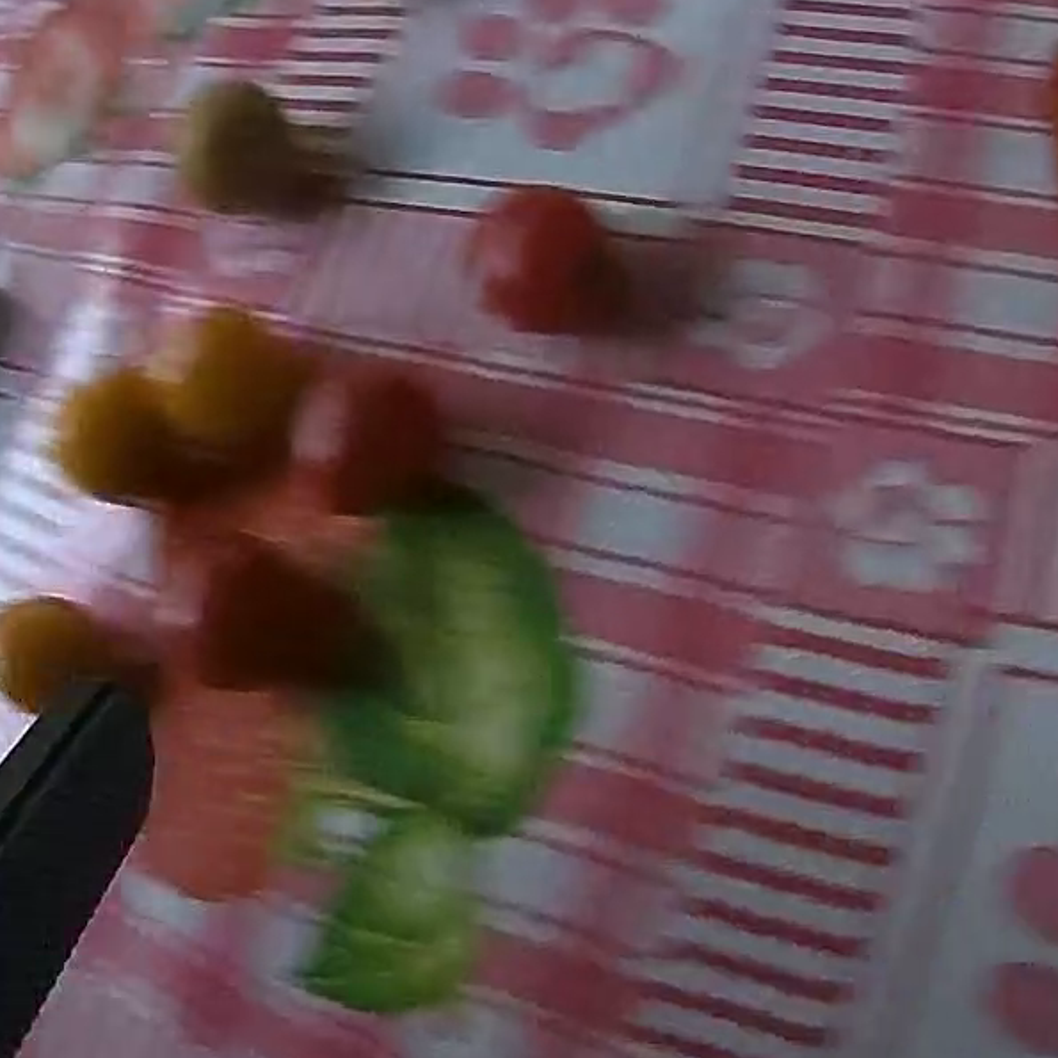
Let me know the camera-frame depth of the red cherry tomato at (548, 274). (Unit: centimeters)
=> The camera is 15.8 centimeters from the red cherry tomato at (548, 274).
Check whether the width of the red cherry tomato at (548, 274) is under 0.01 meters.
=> No
